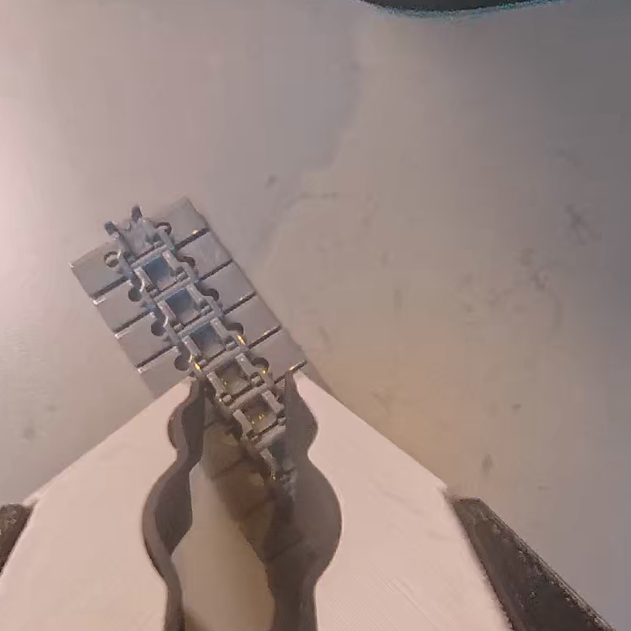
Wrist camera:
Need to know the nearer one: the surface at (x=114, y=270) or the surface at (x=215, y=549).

surface at (x=215, y=549)

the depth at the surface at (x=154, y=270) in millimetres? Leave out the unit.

172

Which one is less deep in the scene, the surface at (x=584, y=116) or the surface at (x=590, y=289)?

surface at (x=590, y=289)

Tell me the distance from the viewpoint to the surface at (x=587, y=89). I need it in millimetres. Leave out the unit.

206

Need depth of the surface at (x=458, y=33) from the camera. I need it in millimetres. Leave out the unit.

215

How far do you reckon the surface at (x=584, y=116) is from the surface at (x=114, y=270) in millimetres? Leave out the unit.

143

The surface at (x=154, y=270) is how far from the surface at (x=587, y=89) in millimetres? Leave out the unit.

138

